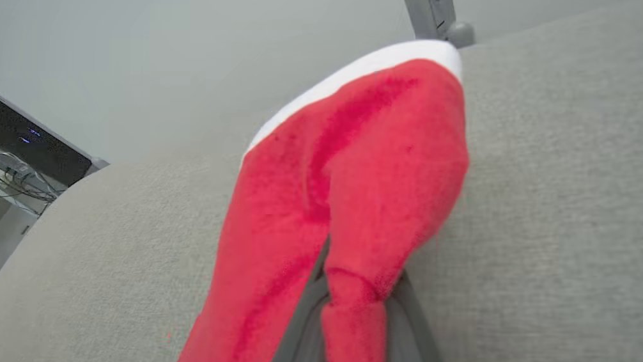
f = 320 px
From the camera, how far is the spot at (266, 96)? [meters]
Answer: 0.709 m.
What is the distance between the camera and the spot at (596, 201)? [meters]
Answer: 0.104 m.
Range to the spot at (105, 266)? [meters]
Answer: 0.304 m.
